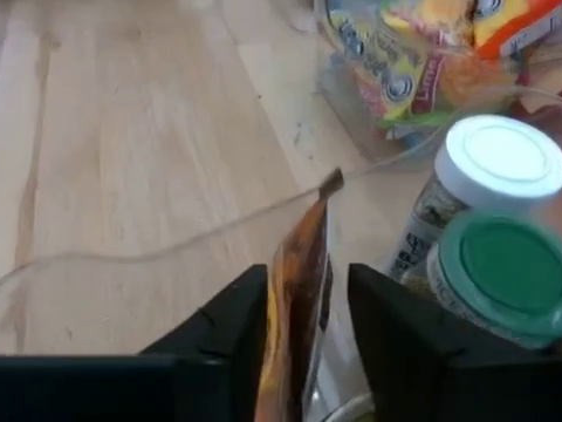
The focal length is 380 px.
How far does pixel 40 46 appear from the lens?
15.63 inches

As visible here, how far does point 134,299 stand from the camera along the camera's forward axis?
228 millimetres

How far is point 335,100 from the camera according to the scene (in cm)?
35.0

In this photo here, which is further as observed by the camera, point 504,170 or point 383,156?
point 383,156

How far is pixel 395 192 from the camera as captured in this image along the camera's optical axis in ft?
0.936

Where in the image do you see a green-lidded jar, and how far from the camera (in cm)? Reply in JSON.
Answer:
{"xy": [508, 270], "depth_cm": 11.5}

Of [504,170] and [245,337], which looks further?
[504,170]

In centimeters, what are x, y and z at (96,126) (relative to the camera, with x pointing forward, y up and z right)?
(32.2, 7.4, -16.0)

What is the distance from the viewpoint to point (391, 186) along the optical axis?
288 millimetres

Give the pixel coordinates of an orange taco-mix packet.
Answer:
(296,292)

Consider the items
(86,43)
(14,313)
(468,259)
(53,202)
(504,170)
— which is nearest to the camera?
(468,259)

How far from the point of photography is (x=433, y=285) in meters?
0.120

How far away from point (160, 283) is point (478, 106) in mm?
247

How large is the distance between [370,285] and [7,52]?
18.55 inches

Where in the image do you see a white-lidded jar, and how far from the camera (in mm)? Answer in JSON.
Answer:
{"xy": [502, 158], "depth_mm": 147}

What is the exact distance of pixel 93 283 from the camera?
0.768ft

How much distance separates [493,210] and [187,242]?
0.183m

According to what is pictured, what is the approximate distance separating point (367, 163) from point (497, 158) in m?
0.157

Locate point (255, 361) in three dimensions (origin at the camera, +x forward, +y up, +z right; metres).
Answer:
(0.079, -0.032, -0.005)

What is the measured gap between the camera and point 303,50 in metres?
0.398
